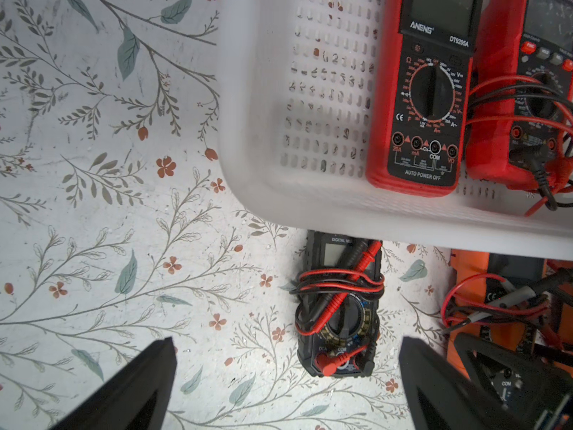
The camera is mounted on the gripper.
distance camera to the point at <554, 277> = 21.3 cm
the point at <565, 151> distance to camera = 22.5 cm
distance from the point at <565, 151> to the point at <554, 277> = 11.0 cm
the point at <308, 59> → the point at <88, 173> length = 21.2 cm
camera depth of the point at <88, 173> = 19.5 cm
the point at <26, 98> camera depth = 18.5 cm
the point at <308, 59> range from camera = 22.6 cm
